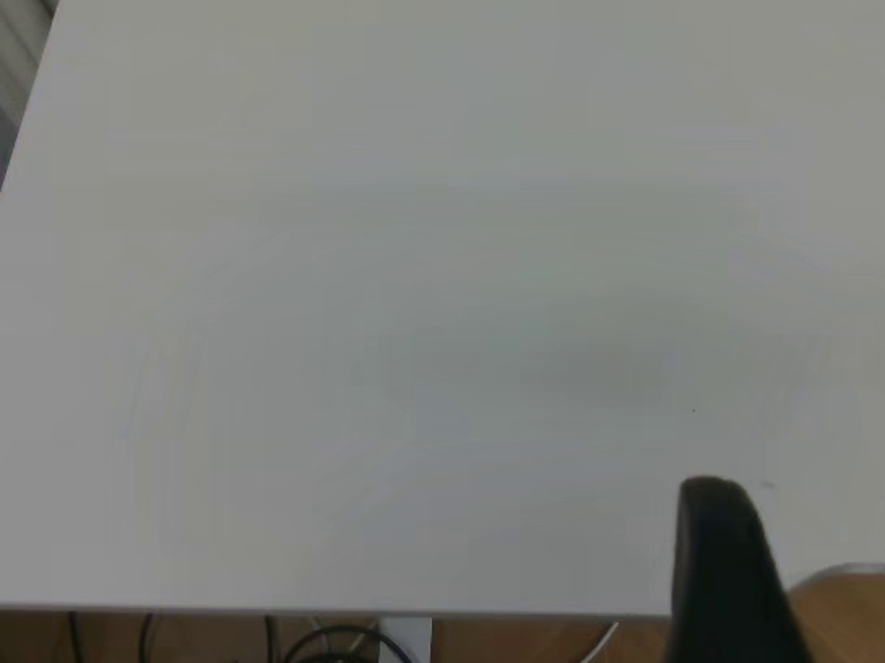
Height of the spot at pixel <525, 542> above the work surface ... 0cm.
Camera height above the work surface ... 45cm.
